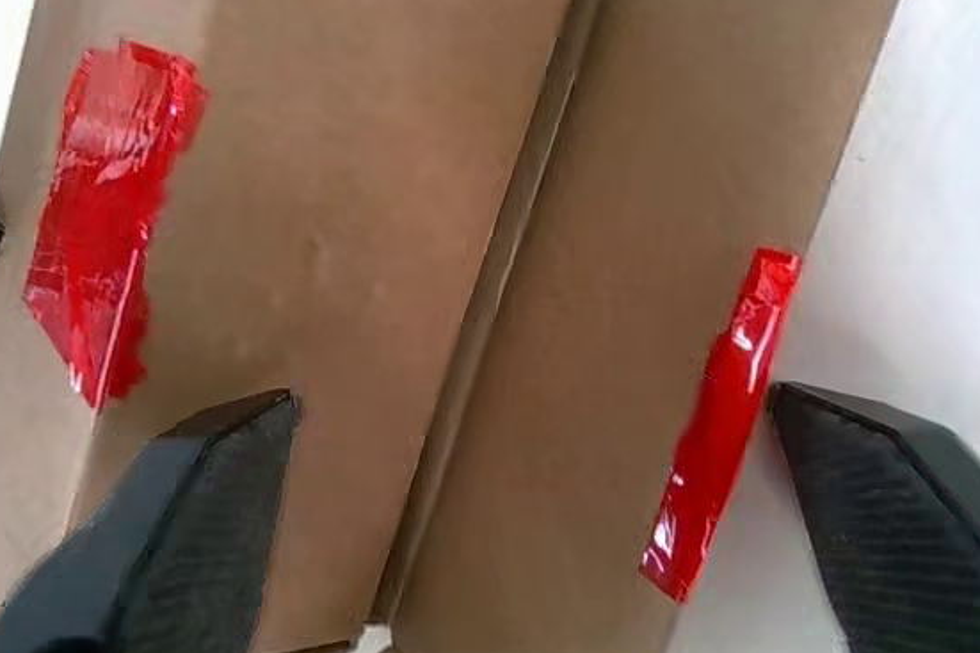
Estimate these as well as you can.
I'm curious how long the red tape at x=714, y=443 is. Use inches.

I'd put the red tape at x=714, y=443 at 1.8 inches.

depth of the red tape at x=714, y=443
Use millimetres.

Its depth is about 85 millimetres.

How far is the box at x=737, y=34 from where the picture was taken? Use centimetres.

That's 10.3 centimetres.

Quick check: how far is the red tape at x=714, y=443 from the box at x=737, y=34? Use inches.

Approximately 2.4 inches.

